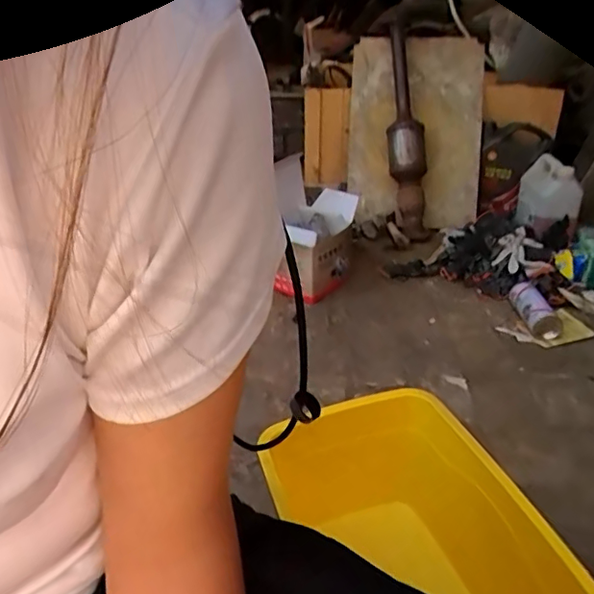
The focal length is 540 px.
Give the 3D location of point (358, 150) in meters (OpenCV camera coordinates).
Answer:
(0.191, -0.458, 1.700)

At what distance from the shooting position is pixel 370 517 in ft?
2.950

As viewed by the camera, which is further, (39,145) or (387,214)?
(387,214)

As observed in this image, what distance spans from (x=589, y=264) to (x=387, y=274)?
56.6 cm

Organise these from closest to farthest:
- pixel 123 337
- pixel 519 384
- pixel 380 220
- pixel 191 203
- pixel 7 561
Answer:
pixel 191 203, pixel 123 337, pixel 7 561, pixel 519 384, pixel 380 220

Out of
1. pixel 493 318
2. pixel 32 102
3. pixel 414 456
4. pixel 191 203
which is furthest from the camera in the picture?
pixel 493 318

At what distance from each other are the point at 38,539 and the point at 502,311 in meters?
1.188

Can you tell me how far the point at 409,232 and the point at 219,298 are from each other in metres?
1.541

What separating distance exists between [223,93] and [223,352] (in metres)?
0.111

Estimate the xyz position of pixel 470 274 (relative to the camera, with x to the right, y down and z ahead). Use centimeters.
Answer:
(46.8, -6.1, 146.8)

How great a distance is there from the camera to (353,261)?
5.018ft

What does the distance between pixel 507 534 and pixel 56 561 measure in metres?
0.511

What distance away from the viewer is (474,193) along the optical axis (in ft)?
5.921

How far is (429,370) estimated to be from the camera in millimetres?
1140

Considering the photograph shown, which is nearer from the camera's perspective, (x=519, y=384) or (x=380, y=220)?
(x=519, y=384)

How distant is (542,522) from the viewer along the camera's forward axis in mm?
582

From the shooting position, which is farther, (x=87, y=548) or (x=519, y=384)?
(x=519, y=384)

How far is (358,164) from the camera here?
1.694 m

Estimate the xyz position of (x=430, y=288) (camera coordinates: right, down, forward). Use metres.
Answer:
(0.359, -0.022, 1.468)

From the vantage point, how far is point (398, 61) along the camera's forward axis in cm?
172.7

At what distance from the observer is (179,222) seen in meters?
0.188

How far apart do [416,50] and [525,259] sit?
3.123 ft

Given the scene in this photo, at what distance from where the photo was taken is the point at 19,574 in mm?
315
